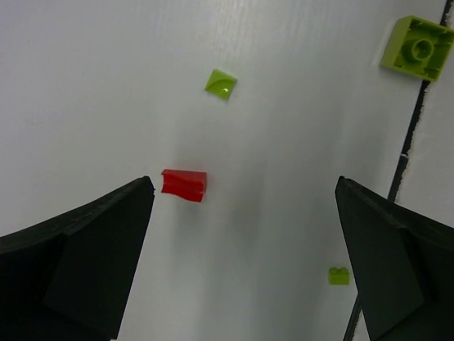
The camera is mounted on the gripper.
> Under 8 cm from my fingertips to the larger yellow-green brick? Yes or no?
no
